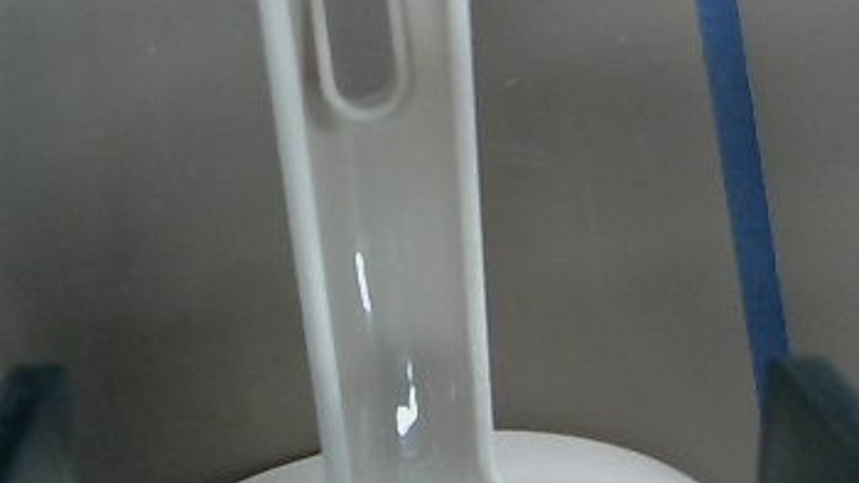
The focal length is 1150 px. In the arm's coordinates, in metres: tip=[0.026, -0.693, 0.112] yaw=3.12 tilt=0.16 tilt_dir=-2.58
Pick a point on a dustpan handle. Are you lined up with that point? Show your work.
Dustpan handle: at (366, 145)
Spot straight below the gripper: (373, 290)
Gap right in the image ≈ -0.003 m
Gap up in the image ≈ 0.027 m
Image right, in the arm's axes = (cos(yaw), sin(yaw)) = (cos(3.12), sin(3.12)) = (-1.000, 0.022)
Image up, in the arm's axes = (-sin(yaw), cos(yaw)) = (-0.022, -1.000)
Move = gap right * image right + gap up * image up = -0.003 * (-1.000, 0.022) + 0.027 * (-0.022, -1.000) = (0.002, -0.027) m
Target = tip + move = (0.026, -0.693) + (0.002, -0.027) = (0.028, -0.720) m
Distance to move = sqrt(0.002^2 + (-0.027)^2) = 0.027 m
Lined up (within 0.02 m)? 0.027 >= 0.02, so no
